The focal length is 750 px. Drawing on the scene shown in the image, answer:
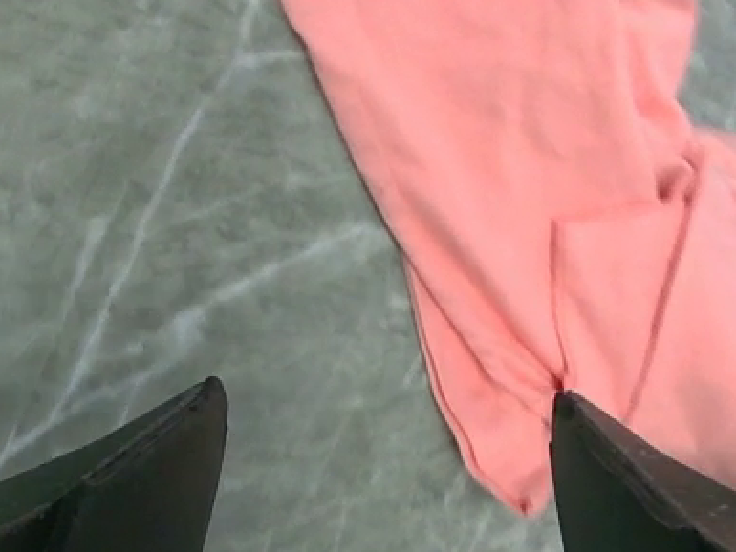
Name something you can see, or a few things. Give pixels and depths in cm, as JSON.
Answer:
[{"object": "salmon-pink t-shirt", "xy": [536, 140], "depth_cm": 31.1}]

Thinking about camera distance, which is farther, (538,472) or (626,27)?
(538,472)

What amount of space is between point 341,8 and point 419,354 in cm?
14.1

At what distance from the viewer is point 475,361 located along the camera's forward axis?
13.06 inches

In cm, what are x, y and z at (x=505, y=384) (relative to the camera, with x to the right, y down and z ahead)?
(6.2, 4.9, 32.9)

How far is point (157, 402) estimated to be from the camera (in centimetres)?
25.7

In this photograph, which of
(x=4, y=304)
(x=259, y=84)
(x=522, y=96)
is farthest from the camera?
(x=522, y=96)

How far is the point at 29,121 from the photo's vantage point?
0.230 m

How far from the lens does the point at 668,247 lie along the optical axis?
33.4cm

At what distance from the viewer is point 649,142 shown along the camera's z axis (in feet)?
1.075

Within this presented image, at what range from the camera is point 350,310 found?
0.978 ft

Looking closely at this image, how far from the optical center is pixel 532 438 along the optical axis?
33.8 centimetres

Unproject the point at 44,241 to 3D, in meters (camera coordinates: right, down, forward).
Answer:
(-0.098, -0.010, 0.234)

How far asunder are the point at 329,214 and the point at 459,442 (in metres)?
0.117

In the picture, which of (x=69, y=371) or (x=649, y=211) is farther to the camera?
(x=649, y=211)

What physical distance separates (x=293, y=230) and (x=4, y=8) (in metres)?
0.113

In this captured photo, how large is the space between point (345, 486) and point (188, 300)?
0.335 feet

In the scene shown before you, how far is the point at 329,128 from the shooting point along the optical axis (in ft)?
0.944
